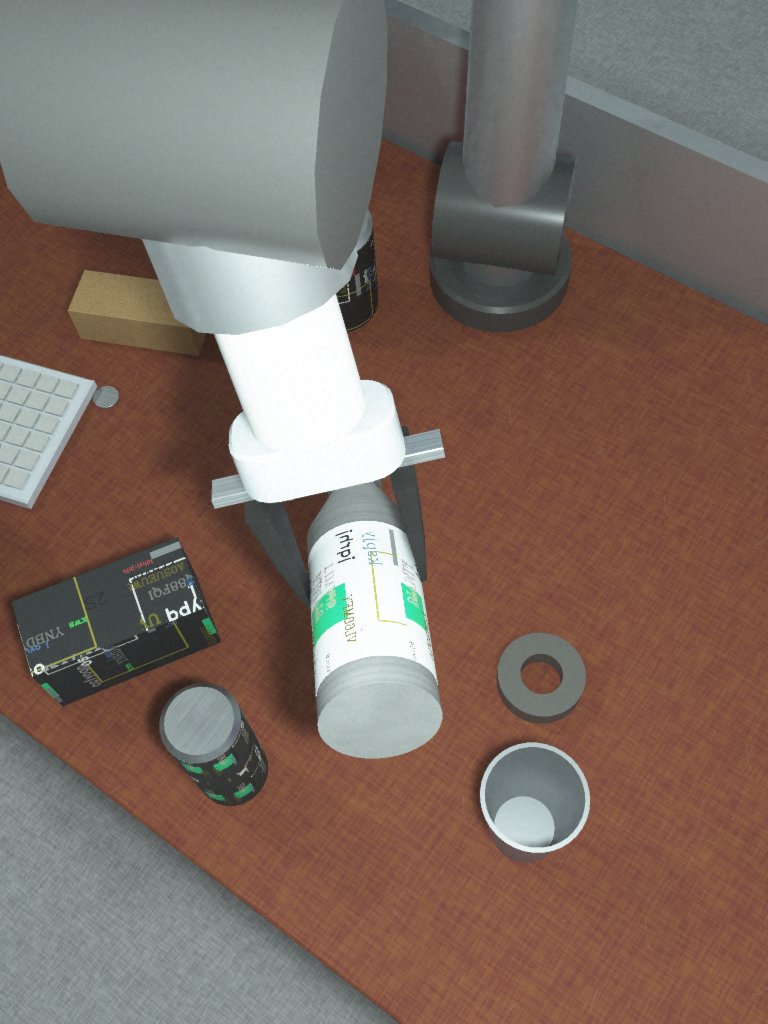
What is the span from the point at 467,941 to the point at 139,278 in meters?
0.622

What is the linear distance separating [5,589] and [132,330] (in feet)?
0.839

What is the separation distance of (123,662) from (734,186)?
61.9cm

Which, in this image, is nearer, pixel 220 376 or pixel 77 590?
pixel 77 590

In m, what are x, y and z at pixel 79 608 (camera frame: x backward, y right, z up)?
(-0.803, -0.225, -0.071)

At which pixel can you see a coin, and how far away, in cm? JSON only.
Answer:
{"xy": [106, 397], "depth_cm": 97.4}

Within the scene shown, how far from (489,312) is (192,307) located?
1.962 feet

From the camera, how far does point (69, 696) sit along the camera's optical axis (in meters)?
0.835

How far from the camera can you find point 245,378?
1.414 ft

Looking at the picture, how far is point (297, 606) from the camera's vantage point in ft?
2.873

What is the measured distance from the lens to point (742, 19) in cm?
244.9

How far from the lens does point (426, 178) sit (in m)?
1.079

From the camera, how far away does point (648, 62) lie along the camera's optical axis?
94.47 inches

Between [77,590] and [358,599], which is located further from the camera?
[77,590]

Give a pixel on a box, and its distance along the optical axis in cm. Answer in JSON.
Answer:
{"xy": [129, 314], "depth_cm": 96.4}

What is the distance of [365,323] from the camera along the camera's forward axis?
0.994 meters

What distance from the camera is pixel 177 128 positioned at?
33.3cm

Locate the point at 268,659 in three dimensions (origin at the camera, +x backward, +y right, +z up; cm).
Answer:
(-85.6, -9.1, -11.6)

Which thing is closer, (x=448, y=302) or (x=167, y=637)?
(x=167, y=637)
